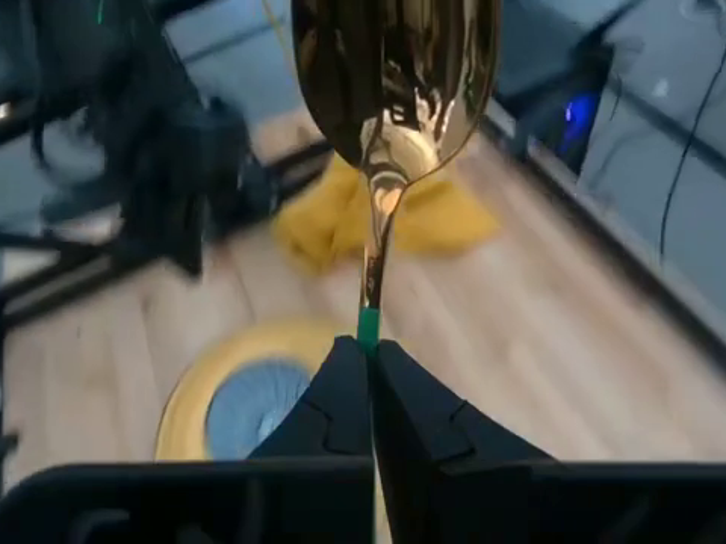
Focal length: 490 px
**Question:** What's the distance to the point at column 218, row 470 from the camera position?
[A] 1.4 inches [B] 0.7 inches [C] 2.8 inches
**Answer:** A

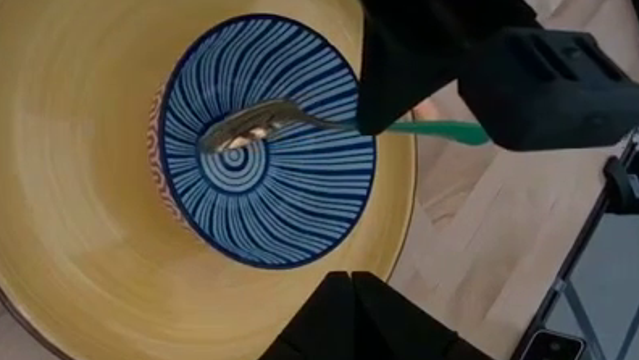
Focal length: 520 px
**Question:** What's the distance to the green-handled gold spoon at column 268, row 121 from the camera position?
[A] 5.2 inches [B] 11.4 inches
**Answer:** B

